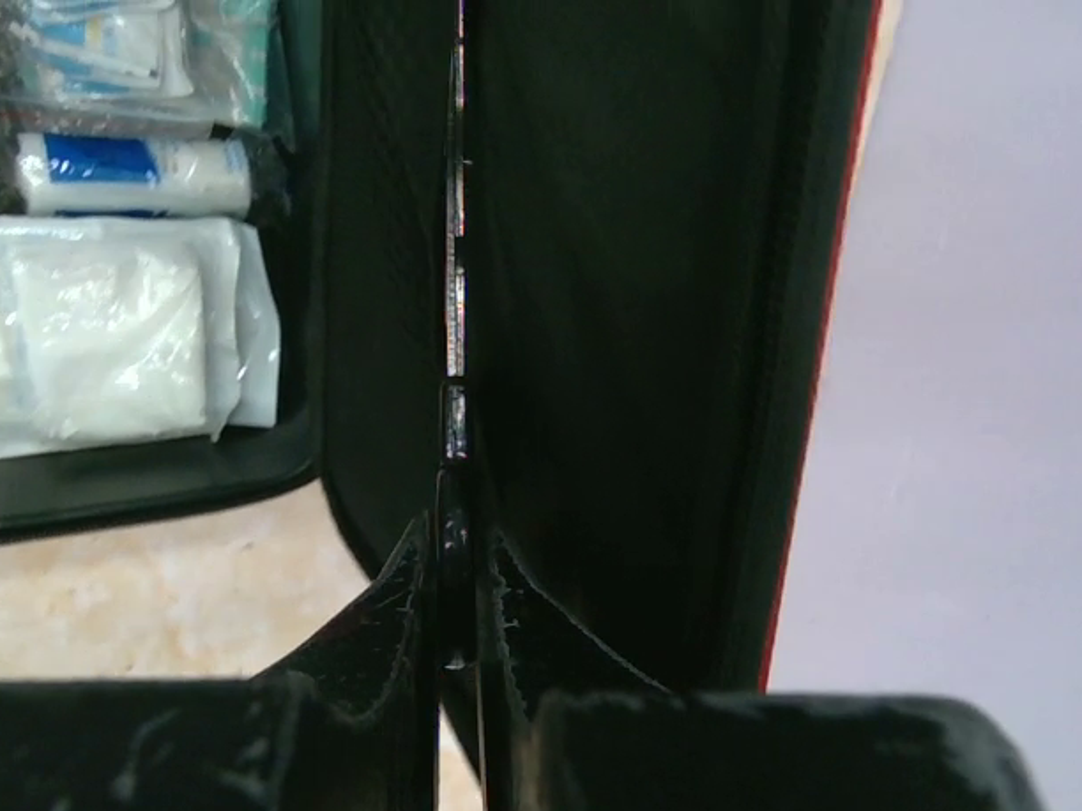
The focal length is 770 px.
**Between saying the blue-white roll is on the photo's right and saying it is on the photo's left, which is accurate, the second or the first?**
the second

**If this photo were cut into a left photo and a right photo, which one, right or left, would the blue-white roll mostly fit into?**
left

